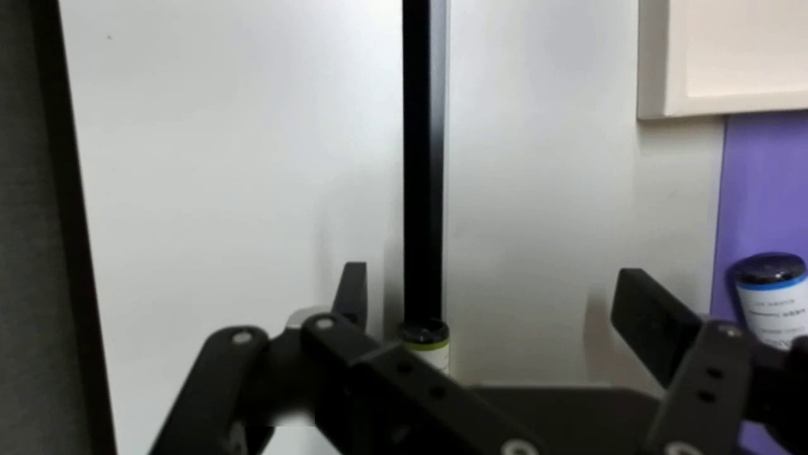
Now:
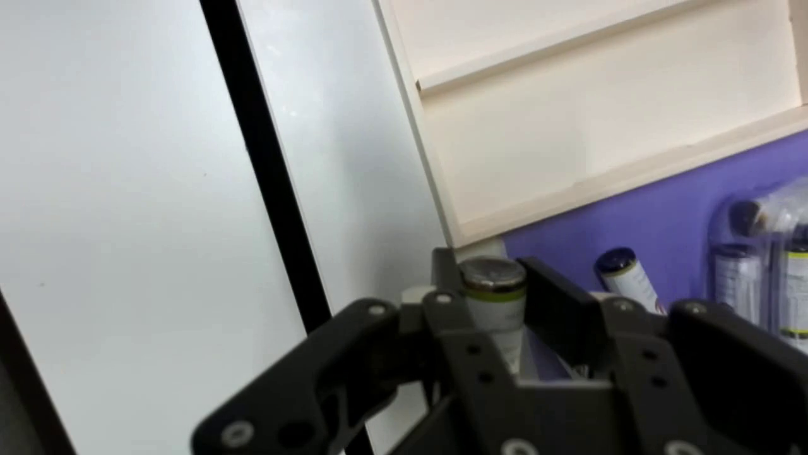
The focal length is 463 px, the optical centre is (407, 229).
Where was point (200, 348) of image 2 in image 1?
[267, 176]
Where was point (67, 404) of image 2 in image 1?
[101, 199]
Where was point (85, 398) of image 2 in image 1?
[122, 199]
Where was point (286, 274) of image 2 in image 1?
[400, 107]
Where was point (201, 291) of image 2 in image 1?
[288, 100]
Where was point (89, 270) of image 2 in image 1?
[168, 36]
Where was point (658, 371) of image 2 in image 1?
on the gripper
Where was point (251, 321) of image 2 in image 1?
[339, 159]
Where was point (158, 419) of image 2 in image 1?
[195, 253]
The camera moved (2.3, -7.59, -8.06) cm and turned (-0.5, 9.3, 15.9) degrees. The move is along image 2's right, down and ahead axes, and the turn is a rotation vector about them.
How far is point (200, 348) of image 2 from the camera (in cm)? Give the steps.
Match in image 1: (267, 176)
Lens distortion: small
Corrected for the turn = (267, 176) rotated by (0.5, -9.3, -15.9) degrees = (170, 222)
Shift in y = 222 - 348 = -126 px
Pixels from centre = 222 - 229 = -7 px
Depth = (focal length * move down - pixels from centre * move ahead) / shift = (463 * (-7.59) - (-7) * (-8.06)) / (-126) = (-3514.17 - 56.42) / (-126) = -3570.59 / (-126) = 28.3 cm
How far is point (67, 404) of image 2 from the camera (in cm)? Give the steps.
Match in image 1: (101, 199)
Lens distortion: small
Corrected for the turn = (101, 199) rotated by (0.5, -9.3, -15.9) degrees = (-17, 299)
Shift in y = 299 - 404 = -105 px
Pixels from centre = 299 - 229 = 70 px
Depth = (focal length * move down - pixels from centre * move ahead) / shift = (463 * (-7.59) - 70 * (-8.06)) / (-105) = (-3514.17 - (-564.2)) / (-105) = -2949.97 / (-105) = 28.1 cm
